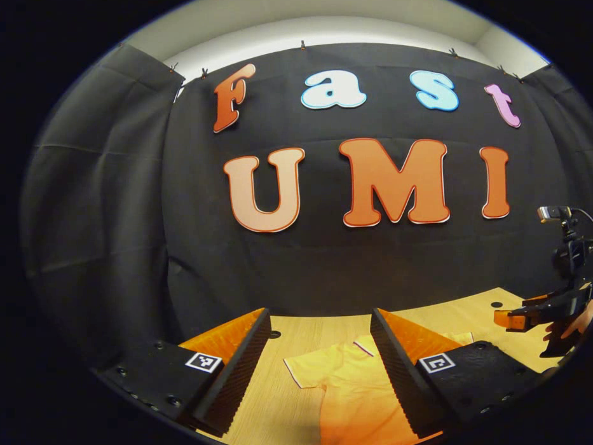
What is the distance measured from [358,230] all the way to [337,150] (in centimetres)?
25.5

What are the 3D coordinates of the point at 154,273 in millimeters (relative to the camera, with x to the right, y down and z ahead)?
(-472, 184, 526)

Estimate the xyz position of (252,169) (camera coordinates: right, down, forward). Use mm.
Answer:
(-134, -176, 571)

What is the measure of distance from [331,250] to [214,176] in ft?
1.460

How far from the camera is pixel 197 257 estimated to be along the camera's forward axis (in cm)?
61.5

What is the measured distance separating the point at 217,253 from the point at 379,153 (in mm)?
584

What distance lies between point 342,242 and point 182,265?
1.816ft

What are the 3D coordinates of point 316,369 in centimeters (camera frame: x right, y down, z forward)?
(3.2, 37.9, 34.8)

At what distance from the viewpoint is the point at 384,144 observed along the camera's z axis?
0.496 metres

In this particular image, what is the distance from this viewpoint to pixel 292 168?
0.544 m

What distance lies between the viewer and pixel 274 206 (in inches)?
21.91

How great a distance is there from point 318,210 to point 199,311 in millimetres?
573

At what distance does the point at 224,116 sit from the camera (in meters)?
0.616

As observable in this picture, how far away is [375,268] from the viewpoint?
50.7 centimetres

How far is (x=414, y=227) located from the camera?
0.484 metres

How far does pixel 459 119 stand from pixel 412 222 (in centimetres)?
47.2

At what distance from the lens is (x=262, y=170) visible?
1.858ft

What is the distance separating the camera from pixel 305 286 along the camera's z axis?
0.548 m
